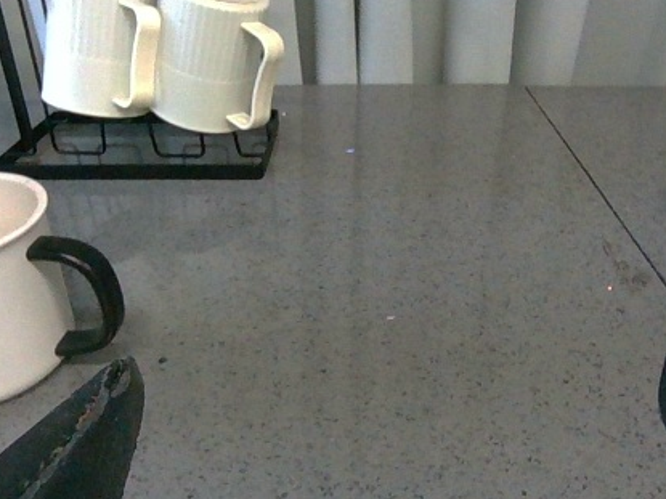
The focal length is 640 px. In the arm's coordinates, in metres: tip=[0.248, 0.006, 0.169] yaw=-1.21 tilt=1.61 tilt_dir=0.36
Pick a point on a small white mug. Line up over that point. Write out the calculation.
Small white mug: pixel (101, 18)
Going straight down, the gripper lands: below the picture
Gap right in the picture ~ -0.172 m
Gap up in the picture ~ 0.395 m
Picture right, in the arm's axes = (cos(yaw), sin(yaw)) = (cos(-1.21), sin(-1.21)) = (0.353, -0.936)
Picture up, in the arm's axes = (-sin(yaw), cos(yaw)) = (0.936, 0.353)
Move = gap right * picture right + gap up * picture up = -0.172 * (0.353, -0.936) + 0.395 * (0.936, 0.353) = (0.309, 0.300) m
Target = tip + move = (0.248, 0.006) + (0.309, 0.300) = (0.557, 0.306) m
Distance to move = sqrt(0.309**2 + 0.300**2) = 0.431 m
Lined up to begin with (within 0.02 m)? 0.431 >= 0.02, so no
